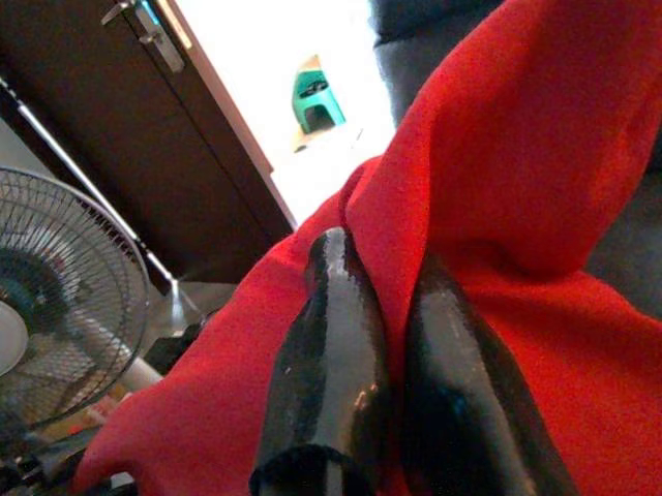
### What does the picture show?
Two shiny black gripper fingers are pinching a red cloth, with a fan, a dark door and a small stool in the background.

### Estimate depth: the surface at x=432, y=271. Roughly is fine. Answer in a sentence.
From the viewpoint of this photo, the surface at x=432, y=271 is 0.07 m away.

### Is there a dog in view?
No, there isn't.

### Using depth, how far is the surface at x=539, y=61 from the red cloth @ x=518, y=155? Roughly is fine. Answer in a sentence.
The Euclidean distance from the surface at x=539, y=61 to the red cloth @ x=518, y=155 measures 0.02 m.

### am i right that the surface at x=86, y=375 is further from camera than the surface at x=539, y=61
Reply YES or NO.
YES

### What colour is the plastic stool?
The plastic stool is green.

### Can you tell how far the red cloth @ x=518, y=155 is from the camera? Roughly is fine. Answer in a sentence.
The camera sees the red cloth @ x=518, y=155 at a depth of 0.08 m.

